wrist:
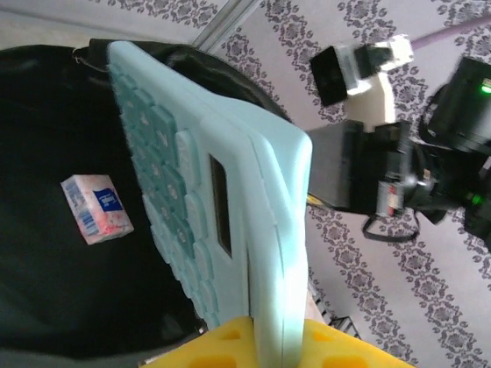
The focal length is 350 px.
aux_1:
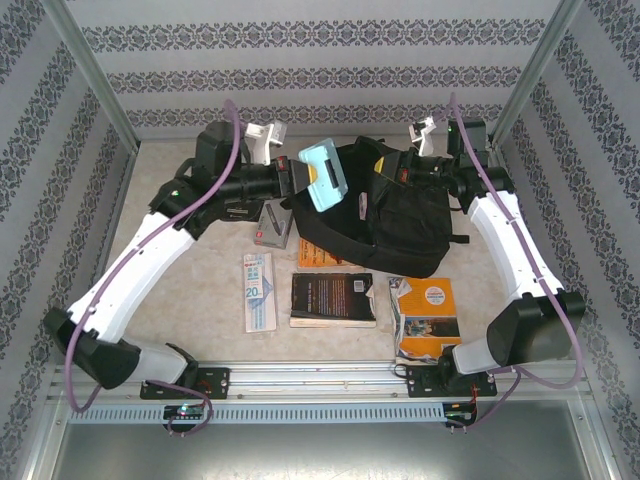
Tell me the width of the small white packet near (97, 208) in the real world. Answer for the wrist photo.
0.050 meters
